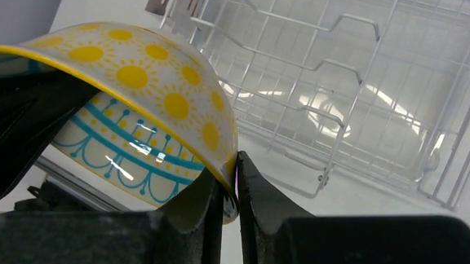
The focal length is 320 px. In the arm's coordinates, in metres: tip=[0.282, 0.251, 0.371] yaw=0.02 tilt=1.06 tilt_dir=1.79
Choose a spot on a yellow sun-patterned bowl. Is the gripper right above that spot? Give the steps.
Yellow sun-patterned bowl: at (160, 119)
Going straight down, the gripper lands at: (231, 150)
Error right in the picture: about -0.005 m
Error up in the picture: about 0.008 m
Picture right, in the arm's axes = (cos(yaw), sin(yaw)) = (cos(0.02), sin(0.02)) = (1.000, 0.020)
Picture up, in the arm's axes = (-sin(yaw), cos(yaw)) = (-0.020, 1.000)
Move = error right * picture right + error up * picture up = -0.005 * (1.000, 0.020) + 0.008 * (-0.020, 1.000) = (-0.005, 0.008) m
Target = tip + move = (0.282, 0.251) + (-0.005, 0.008) = (0.277, 0.259) m
Length of the move = sqrt((-0.005)^2 + 0.008^2) = 0.009 m
Lined up (within 0.02 m)? 0.009 < 0.02, so yes
